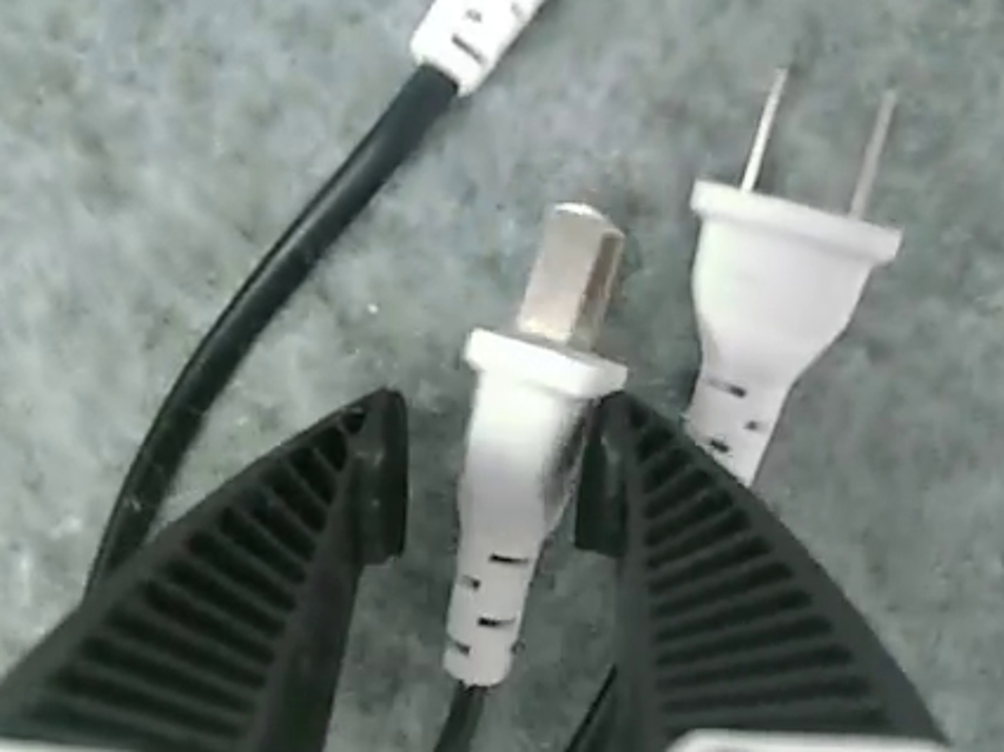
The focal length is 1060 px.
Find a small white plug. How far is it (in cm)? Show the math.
Pixel: (540, 368)
Opposite edges: (450, 601), (603, 218)
Size in the image = sqrt((603 - 450)^2 + (601 - 218)^2) = 412 px
Physical size ≈ 5.1 cm
Depth = focal length * physical size / size in the image = 1060 * 5.1 / 412 = 13.1 cm
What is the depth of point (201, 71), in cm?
13.3
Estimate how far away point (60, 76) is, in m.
0.130
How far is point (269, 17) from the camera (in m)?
0.136
